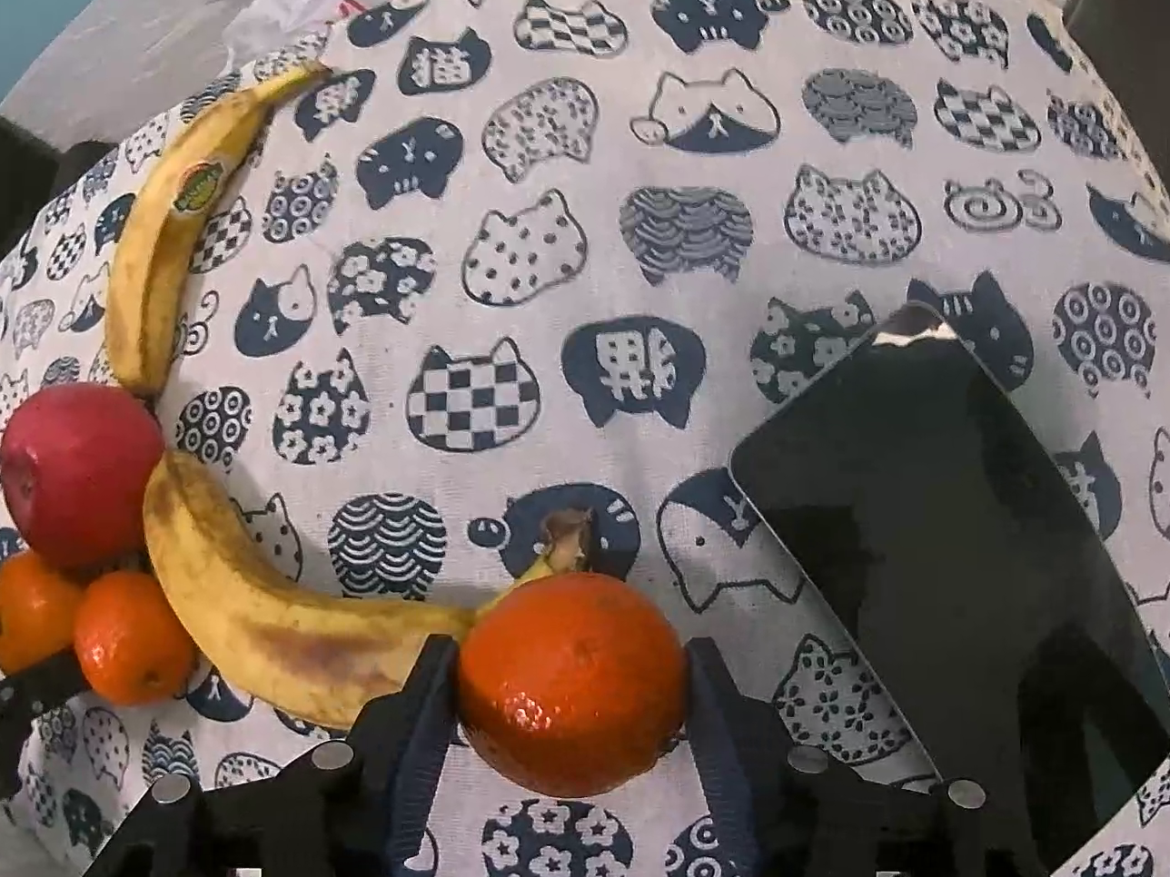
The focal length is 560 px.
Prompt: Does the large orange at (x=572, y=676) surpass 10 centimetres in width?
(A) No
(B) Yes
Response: A

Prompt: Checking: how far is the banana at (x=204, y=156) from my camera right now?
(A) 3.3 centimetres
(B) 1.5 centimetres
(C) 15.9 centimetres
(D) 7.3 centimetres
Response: C

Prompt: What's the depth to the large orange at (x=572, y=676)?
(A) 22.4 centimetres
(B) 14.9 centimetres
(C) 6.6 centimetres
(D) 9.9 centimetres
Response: D

